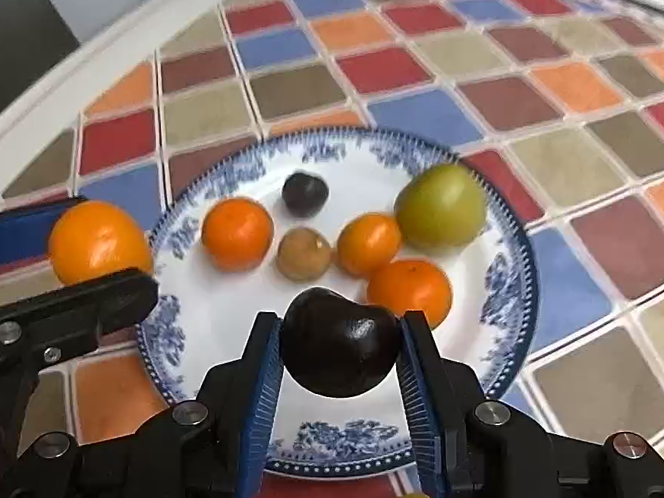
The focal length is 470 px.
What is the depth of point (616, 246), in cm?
25.5
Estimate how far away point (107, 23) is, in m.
0.991
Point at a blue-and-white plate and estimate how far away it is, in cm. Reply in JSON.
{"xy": [199, 326], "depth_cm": 23.2}
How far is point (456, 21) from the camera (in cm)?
44.1
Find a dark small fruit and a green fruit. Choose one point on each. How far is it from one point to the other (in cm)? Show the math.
Dark small fruit: at (338, 346), depth ≈ 10.5 cm
Green fruit: at (439, 209), depth ≈ 23.0 cm
Difference in the image plane ≈ 5.8 cm
Depth difference = 23.0 - 10.5 = 12.5 cm
Distance = √(difference in the image plane² + depth difference²) = √(5.8² + 12.5²) = 13.8 cm
